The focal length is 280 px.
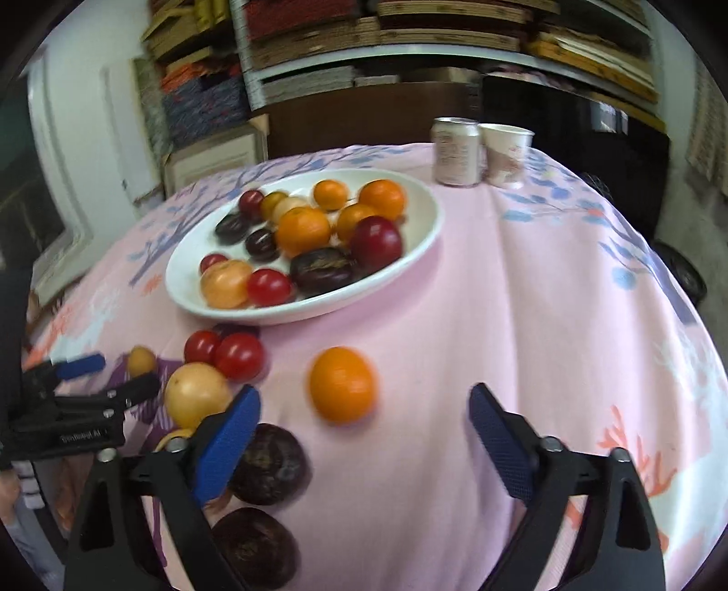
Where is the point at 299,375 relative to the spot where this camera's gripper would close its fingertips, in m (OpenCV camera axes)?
(-0.041, 0.002, 0.031)

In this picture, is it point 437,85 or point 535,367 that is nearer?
point 535,367

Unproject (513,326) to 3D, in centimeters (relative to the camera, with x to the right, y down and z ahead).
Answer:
(9.4, 1.0, 16.2)

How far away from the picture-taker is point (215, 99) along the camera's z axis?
3.044ft

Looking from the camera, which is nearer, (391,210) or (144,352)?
(144,352)

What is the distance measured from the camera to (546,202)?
0.898ft

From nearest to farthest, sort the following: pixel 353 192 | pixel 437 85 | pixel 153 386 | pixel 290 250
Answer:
pixel 153 386 → pixel 290 250 → pixel 353 192 → pixel 437 85

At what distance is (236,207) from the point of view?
30.0 centimetres

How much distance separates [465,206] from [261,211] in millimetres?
228

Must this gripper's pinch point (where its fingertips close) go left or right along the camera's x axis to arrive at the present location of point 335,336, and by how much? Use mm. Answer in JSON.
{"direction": "left", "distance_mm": 20}

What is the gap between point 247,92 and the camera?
0.912 metres

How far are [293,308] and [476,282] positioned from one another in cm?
13.3

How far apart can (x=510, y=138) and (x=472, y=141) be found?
0.168 feet

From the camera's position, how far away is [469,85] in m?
0.741

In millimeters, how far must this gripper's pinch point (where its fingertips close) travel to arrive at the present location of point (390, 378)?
26

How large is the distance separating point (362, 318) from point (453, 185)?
0.256 meters

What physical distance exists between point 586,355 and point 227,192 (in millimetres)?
541

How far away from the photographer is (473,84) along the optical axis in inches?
29.10

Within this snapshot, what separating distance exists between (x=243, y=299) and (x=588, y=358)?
231 mm

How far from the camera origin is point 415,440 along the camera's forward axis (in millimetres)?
124

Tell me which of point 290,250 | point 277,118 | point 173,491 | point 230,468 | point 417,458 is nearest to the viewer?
point 173,491

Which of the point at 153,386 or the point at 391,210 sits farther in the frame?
the point at 391,210

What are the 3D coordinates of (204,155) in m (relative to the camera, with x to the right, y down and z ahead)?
(-0.760, -0.732, 1.011)

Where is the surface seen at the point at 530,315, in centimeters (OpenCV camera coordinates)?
(11.0, 0.3, 16.5)

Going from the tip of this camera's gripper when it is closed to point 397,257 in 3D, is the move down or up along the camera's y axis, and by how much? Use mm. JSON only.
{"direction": "up", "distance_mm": 72}

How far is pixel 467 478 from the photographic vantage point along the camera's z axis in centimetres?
10.5

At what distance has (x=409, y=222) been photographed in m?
0.251
